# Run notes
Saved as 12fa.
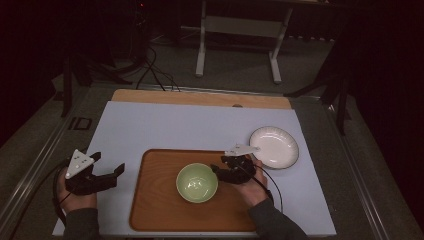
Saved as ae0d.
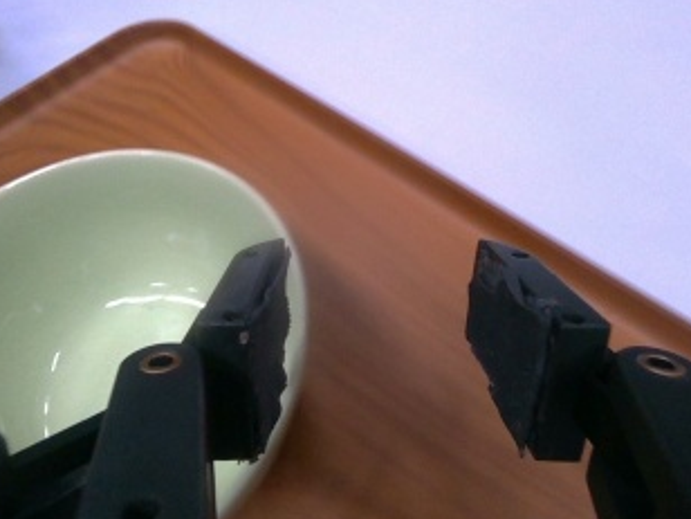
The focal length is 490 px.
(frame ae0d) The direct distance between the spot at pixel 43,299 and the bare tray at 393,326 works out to 12.3 centimeters.
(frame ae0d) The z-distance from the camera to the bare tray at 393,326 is 19.0 centimeters.
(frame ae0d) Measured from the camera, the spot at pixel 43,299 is 15.6 centimeters away.
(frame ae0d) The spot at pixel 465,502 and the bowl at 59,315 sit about 14.8 centimeters from each other.
